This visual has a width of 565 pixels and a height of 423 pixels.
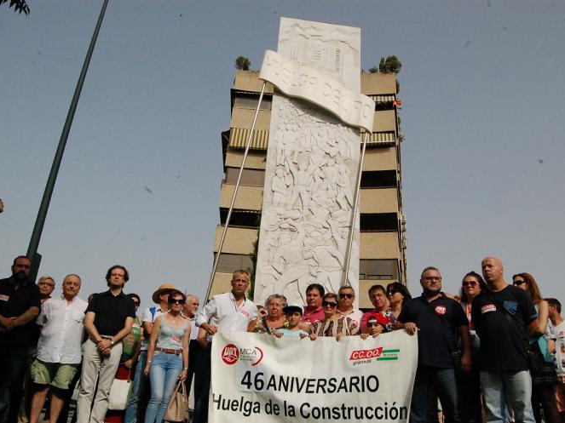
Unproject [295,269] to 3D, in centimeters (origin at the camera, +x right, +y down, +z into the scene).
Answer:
(30, 134, 1142)

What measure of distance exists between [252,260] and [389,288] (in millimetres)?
18659

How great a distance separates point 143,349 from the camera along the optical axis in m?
6.34

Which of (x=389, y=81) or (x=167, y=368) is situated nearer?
(x=167, y=368)

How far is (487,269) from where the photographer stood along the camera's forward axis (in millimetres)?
4791

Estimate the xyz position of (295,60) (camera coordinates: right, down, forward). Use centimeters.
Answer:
(33, -394, 1279)

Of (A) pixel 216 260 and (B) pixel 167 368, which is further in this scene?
(A) pixel 216 260

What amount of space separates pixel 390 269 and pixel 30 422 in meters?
21.4

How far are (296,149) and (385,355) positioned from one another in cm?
780

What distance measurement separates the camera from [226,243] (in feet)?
83.7

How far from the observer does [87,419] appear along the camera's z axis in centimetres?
576

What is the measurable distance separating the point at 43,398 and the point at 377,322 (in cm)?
392

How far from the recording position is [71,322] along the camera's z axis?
6.02 meters

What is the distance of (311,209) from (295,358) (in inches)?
265

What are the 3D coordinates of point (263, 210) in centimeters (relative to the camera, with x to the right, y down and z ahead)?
(-44, -2, 1170)

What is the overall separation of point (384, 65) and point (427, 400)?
26.9 m

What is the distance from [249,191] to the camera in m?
26.2

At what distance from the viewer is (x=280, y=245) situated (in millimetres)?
11518

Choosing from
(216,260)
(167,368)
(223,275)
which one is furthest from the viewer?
(223,275)

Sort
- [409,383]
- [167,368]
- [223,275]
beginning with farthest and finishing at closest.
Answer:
1. [223,275]
2. [167,368]
3. [409,383]

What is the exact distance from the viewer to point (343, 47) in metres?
13.1

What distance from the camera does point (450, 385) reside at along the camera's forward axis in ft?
15.6
